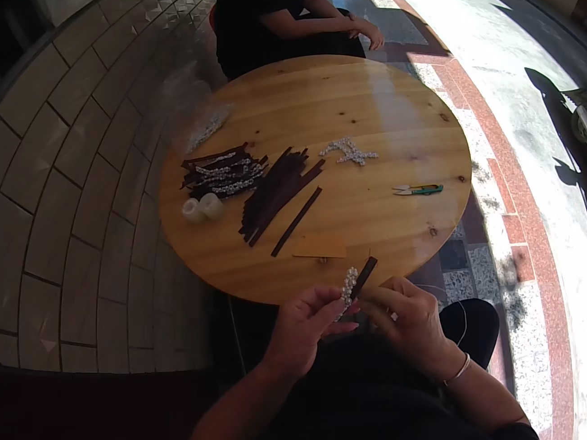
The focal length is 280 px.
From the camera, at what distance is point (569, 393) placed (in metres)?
0.54

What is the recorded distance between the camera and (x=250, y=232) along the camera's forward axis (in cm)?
52.4

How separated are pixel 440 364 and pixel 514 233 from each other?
1.04 metres

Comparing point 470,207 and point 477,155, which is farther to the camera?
point 477,155

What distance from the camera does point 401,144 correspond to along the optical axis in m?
0.57

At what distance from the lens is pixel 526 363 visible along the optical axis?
0.67m

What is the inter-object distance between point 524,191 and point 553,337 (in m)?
0.72

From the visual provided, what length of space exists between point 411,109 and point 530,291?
89.1 cm

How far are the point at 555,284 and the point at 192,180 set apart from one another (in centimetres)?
142.8

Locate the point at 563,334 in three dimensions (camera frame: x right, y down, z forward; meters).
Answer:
(1.138, 0.451, 0.669)

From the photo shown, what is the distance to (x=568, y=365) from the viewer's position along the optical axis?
60.3cm

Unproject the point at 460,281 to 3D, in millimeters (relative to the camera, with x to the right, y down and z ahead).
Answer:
(617, 217, 875)

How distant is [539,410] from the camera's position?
1.851 feet

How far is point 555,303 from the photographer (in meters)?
0.74

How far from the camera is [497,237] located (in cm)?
91.7

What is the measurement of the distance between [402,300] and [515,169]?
134.2cm

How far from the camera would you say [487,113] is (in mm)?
1279

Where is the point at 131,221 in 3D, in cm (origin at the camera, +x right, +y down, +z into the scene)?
(-43.1, -1.4, 64.0)

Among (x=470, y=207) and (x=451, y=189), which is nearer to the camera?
(x=451, y=189)

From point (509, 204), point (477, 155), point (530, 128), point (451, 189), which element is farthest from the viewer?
point (530, 128)

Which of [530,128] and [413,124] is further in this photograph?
[530,128]

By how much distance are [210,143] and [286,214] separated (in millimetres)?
302

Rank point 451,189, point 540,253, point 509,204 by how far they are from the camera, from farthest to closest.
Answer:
point 509,204
point 540,253
point 451,189
